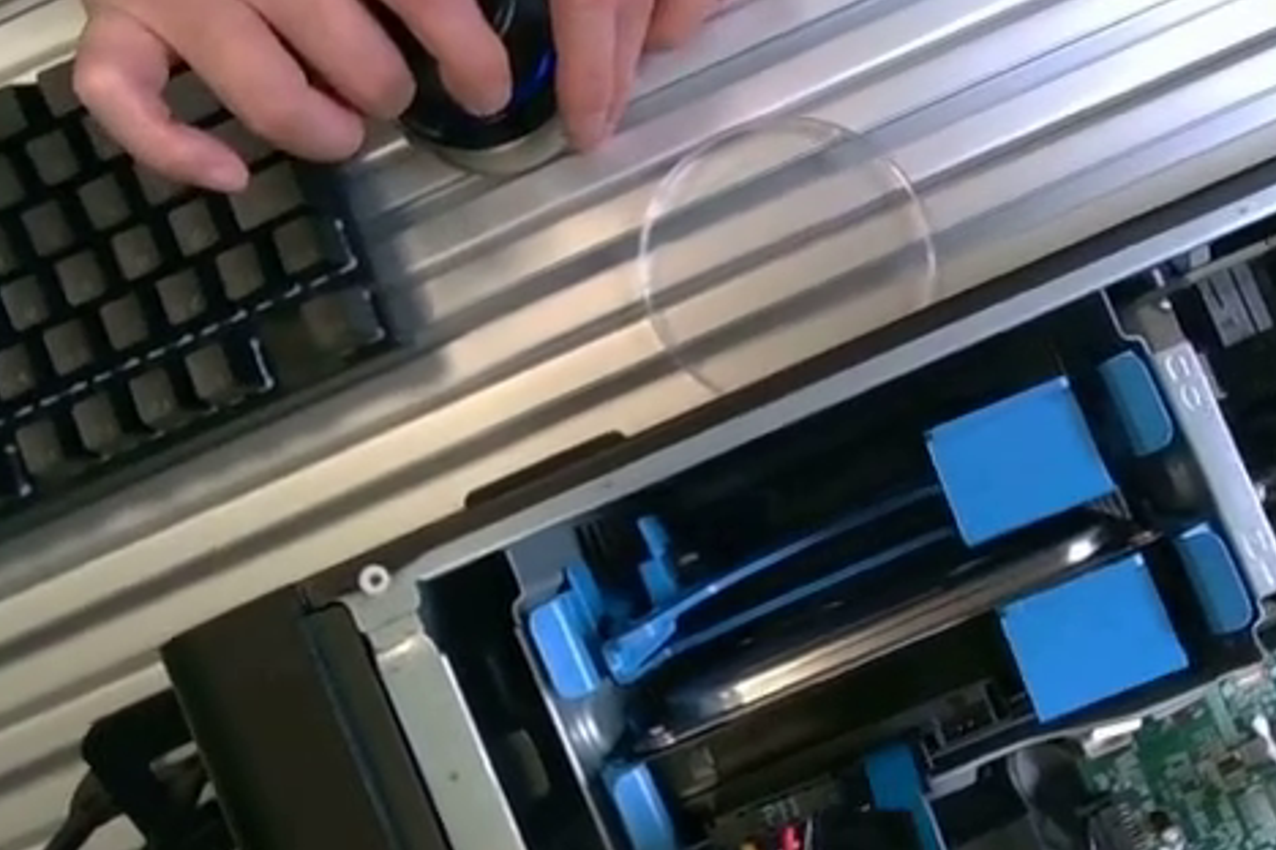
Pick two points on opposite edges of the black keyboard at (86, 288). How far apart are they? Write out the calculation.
Real span ~ 12.2 cm
Endpoints: (2, 90), (157, 454)
Apparent span = sqrt((157 - 2)**2 + (454 - 90)**2) = 396 px
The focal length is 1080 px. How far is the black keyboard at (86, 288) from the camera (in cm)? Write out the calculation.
Distance from the camera = focal length * real span / apparent span = 1080 * 12.2 / 396 = 33.3 cm
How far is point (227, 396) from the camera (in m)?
0.32
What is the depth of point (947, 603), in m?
0.19
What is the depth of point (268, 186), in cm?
32.1
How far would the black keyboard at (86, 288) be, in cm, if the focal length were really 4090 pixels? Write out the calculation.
Distance from the camera = focal length * real span / apparent span = 4090 * 12.2 / 396 = 126.0 cm
